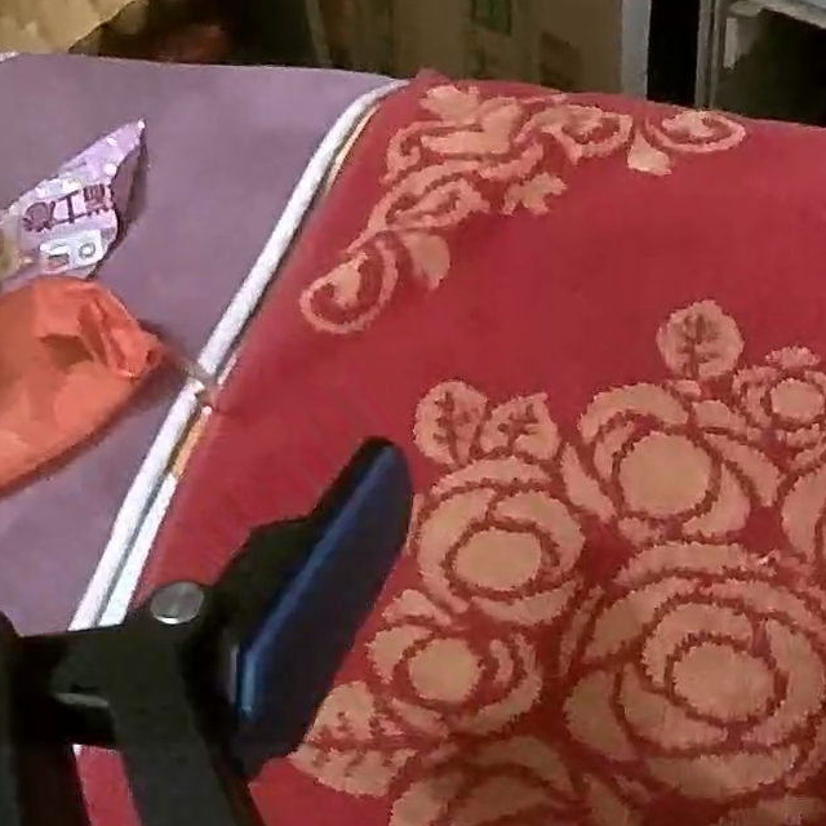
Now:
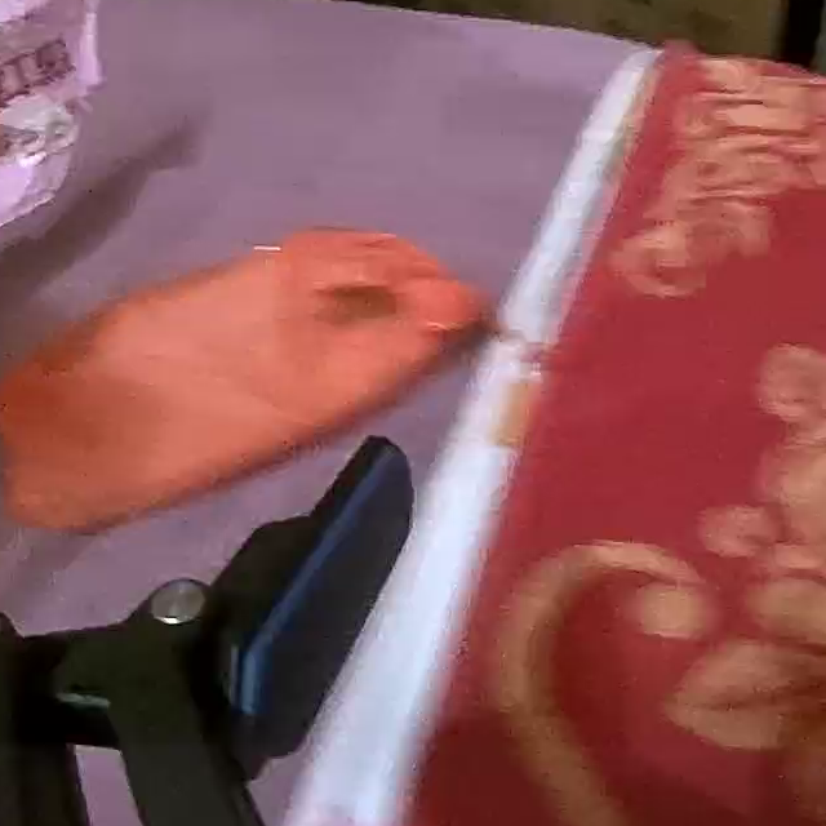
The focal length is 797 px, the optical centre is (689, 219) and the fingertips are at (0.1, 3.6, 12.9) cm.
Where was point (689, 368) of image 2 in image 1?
[344, 407]
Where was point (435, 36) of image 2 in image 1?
[194, 89]
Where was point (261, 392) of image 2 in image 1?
[8, 427]
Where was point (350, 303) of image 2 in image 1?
[63, 349]
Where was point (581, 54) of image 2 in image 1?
[322, 94]
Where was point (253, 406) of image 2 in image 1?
[3, 438]
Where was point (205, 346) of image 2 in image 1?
out of view
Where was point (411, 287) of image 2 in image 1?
[109, 334]
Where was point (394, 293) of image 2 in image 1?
[90, 340]
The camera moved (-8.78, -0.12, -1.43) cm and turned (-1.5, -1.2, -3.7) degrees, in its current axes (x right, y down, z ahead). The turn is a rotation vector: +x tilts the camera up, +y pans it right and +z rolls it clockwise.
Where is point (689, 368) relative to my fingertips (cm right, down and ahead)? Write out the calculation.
In image 1: (344, 407)
Lens distortion: too large to triangulate
Depth by eye ≈ 20.6 cm
Right of the camera = (x − centre x) × depth / focal length = (689 − 689) × 20.6 / 797 = 0.0 cm
Down from the camera = (y − centre y) × depth / focal length = (368 − 219) × 20.6 / 797 = 3.9 cm
Offset = (right, down, depth) − fingertips = (0.0, 3.9, 20.6) − (0.1, 3.6, 12.9) = (-0.1, 0.3, 7.7) cm
Between the fingers? no
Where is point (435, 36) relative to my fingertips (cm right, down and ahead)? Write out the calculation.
In image 1: (194, 89)
Lens distortion: too large to triangulate
Depth by eye ≈ 28.3 cm
Right of the camera ≈ -9.5 cm
Down from the camera ≈ -6.8 cm
Offset = (right, down, depth) − fingertips = (-9.5, -6.8, 28.3) − (0.1, 3.6, 12.9) = (-9.6, -10.4, 15.4) cm
Between the fingers? no
